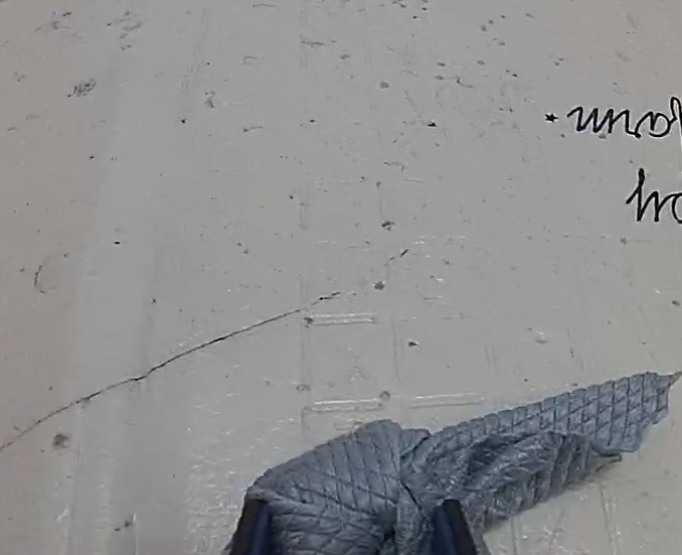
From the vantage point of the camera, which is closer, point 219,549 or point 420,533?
point 420,533

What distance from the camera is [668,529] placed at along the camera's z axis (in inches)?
5.00

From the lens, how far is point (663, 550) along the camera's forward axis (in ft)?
0.406

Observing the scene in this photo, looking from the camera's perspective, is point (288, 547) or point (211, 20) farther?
point (211, 20)

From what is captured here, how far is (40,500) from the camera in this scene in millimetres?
136

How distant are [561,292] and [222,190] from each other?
106 mm

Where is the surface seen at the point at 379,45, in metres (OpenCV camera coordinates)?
(0.015, -0.091, 0.230)

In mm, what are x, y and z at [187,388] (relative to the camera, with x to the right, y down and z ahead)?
(-39, 28, 154)

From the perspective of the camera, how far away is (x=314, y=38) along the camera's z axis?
0.233 meters

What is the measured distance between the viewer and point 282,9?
0.244 meters

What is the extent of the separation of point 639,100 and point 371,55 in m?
0.105

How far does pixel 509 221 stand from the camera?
7.19 inches

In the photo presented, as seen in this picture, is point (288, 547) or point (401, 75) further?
point (401, 75)

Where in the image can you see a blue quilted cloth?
[453,473]

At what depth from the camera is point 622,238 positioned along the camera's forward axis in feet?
0.587

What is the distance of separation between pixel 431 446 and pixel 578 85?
163mm

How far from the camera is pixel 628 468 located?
13.7 cm

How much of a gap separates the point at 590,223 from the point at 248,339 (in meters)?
0.110
